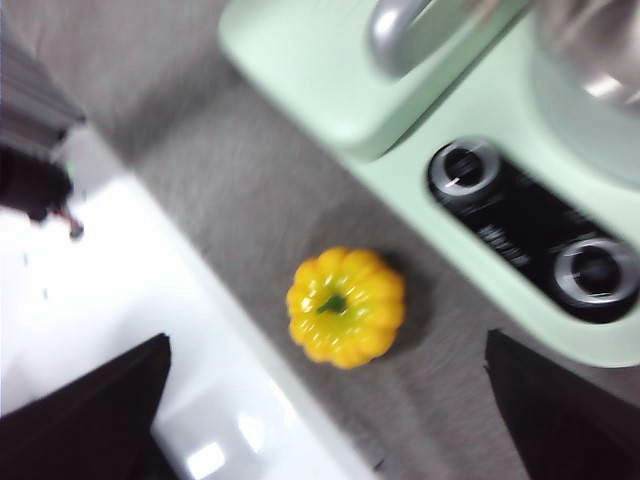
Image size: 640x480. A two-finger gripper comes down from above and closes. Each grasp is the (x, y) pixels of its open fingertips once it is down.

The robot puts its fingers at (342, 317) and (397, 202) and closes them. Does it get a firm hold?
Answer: No

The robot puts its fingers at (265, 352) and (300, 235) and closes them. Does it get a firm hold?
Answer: No

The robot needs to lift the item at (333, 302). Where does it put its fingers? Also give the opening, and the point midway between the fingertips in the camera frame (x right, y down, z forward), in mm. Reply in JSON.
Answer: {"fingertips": [[337, 372], [363, 245]], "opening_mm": 90, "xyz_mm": [16, 48, 314]}

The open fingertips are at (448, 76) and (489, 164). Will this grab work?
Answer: No

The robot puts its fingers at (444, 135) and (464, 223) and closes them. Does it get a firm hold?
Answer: Yes

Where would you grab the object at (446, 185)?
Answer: [[448, 134], [480, 219]]

